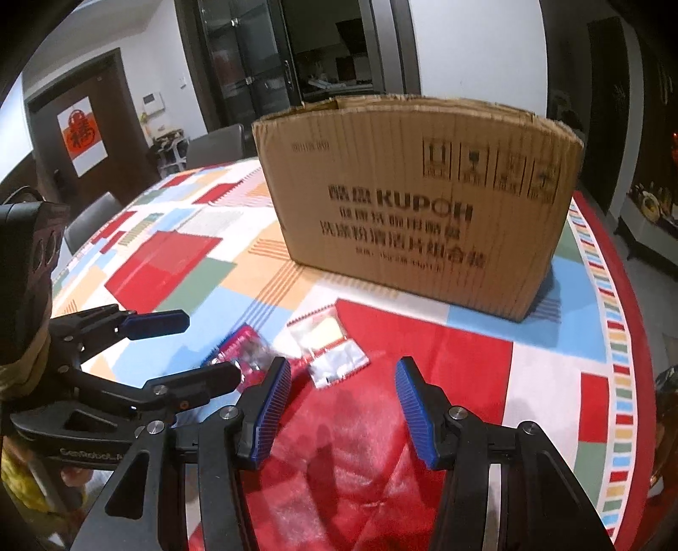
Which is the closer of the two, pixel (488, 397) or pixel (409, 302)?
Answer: pixel (488, 397)
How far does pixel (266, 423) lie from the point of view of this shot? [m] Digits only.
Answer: 0.079
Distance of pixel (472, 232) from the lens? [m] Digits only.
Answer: 0.149
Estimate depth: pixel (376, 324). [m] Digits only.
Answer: 0.210
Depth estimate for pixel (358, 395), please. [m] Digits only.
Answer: 0.171
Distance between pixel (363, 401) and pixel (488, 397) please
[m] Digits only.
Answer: 0.088
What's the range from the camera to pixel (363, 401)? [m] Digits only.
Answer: 0.167
